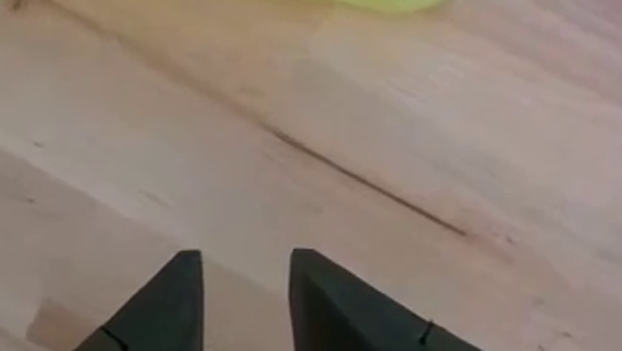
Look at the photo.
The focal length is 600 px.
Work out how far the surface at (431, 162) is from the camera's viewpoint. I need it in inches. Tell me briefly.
The distance between the lens and the surface at (431, 162) is 7 in.

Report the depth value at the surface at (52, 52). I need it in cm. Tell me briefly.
Along the camera's viewing axis, the surface at (52, 52) is 17 cm out.

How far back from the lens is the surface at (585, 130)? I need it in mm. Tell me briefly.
Along the camera's viewing axis, the surface at (585, 130) is 183 mm out.

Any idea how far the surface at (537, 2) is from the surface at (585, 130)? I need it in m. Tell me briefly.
As the crow flies, the surface at (537, 2) to the surface at (585, 130) is 0.04 m.

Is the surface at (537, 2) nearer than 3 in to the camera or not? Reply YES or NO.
NO.

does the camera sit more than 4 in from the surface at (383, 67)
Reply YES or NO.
YES.

